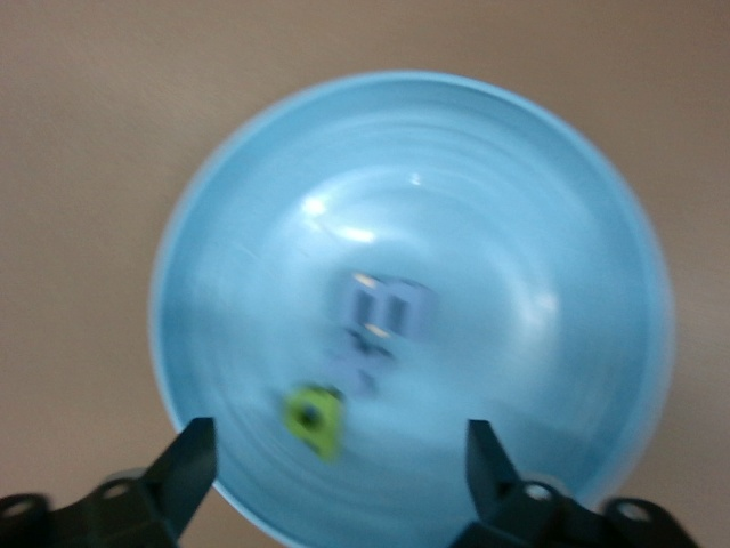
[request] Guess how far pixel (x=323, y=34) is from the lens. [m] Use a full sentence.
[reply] From where the picture was taken, pixel (x=323, y=34) is about 0.190 meters away.
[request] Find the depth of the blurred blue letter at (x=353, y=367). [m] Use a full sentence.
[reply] The camera's distance to the blurred blue letter at (x=353, y=367) comes out to 0.193 meters.
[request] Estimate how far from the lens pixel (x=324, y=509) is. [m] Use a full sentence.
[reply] The camera is separated from pixel (x=324, y=509) by 0.192 meters.
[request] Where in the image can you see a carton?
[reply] No carton in view, so I can't say.
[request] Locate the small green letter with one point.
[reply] (x=314, y=417)
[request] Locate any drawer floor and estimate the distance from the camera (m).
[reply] I can't tell, because I don't see any drawer floor.
